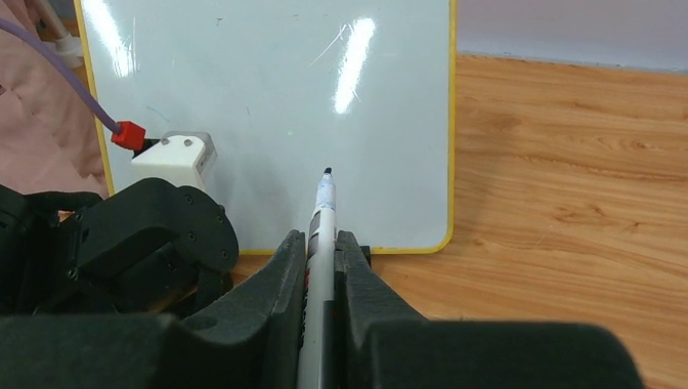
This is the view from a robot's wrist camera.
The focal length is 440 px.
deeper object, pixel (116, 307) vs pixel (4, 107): pixel (4, 107)
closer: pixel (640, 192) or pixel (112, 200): pixel (112, 200)
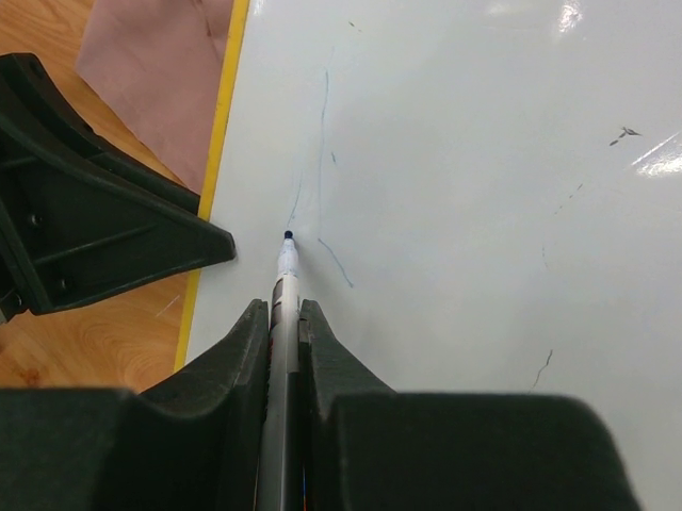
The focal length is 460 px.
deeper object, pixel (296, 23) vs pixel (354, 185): pixel (354, 185)
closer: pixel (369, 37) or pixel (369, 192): pixel (369, 37)
